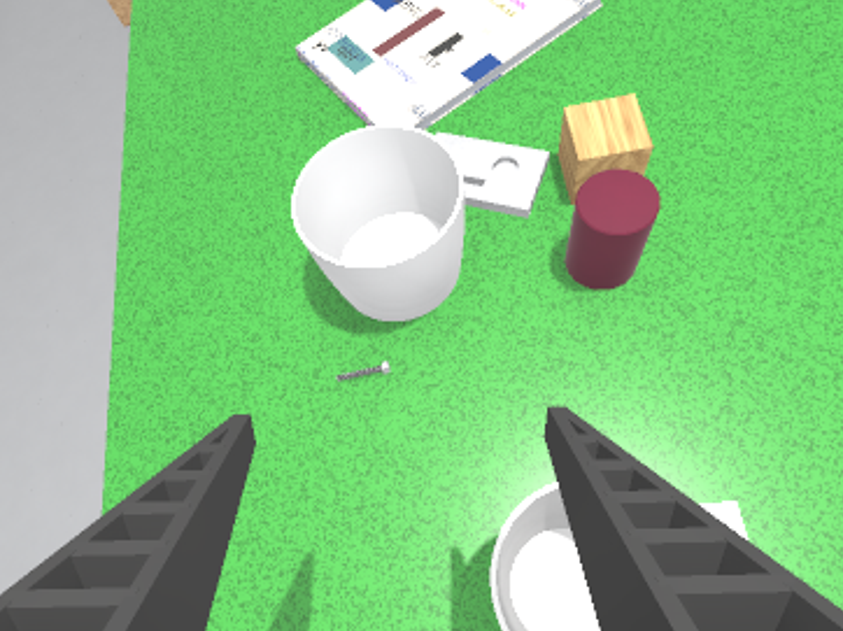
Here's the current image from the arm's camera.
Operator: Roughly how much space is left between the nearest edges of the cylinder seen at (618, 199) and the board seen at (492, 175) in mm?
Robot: 39 millimetres
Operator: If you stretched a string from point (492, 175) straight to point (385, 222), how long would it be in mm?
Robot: 89 millimetres
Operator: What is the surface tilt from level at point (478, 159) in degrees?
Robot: 0 degrees
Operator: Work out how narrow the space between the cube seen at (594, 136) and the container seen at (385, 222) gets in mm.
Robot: 84 millimetres
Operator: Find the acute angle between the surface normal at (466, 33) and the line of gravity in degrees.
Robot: 0 degrees
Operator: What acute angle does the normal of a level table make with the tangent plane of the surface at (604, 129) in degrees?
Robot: 90 degrees
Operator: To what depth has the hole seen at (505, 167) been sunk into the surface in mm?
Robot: 6 millimetres
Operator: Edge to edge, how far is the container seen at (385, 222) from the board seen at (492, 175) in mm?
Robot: 18 millimetres
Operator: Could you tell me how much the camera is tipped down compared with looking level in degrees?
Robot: 62 degrees
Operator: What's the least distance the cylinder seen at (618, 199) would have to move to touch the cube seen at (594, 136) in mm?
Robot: 27 millimetres
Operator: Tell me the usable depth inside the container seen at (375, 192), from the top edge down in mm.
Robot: 81 millimetres
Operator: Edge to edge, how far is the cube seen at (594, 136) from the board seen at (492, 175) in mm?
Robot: 7 millimetres
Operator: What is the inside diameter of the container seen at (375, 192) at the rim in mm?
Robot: 104 millimetres
